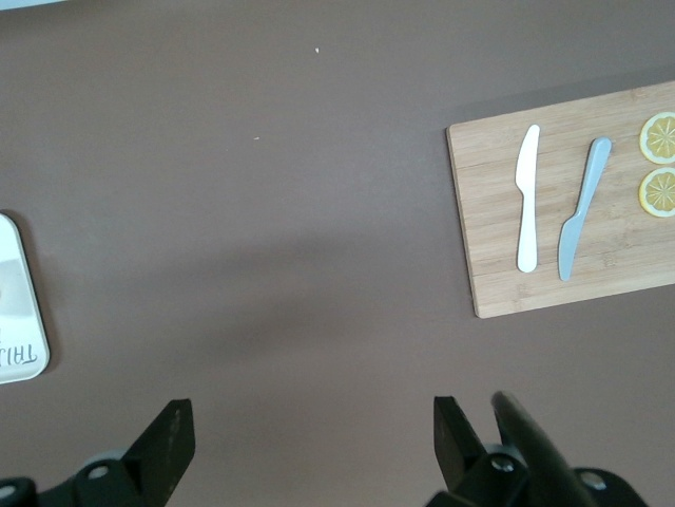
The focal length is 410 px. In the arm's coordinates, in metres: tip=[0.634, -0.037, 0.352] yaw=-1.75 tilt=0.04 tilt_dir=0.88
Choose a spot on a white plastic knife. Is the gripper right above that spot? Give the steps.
White plastic knife: pixel (525, 169)
Spot straight below the gripper: (339, 276)
Gap right in the image ≈ 0.222 m
Gap up in the image ≈ 0.128 m
Image right, in the arm's axes = (cos(yaw), sin(yaw)) = (cos(-1.75), sin(-1.75)) = (-0.178, -0.984)
Image up, in the arm's axes = (-sin(yaw), cos(yaw)) = (0.984, -0.178)
Move = gap right * image right + gap up * image up = 0.222 * (-0.178, -0.984) + 0.128 * (0.984, -0.178) = (0.086, -0.241) m
Goal = tip + move = (0.634, -0.037) + (0.086, -0.241) = (0.720, -0.278) m
Distance to move = sqrt(0.086^2 + (-0.241)^2) = 0.256 m
Lined up (within 0.02 m)? 0.256 >= 0.02, so no
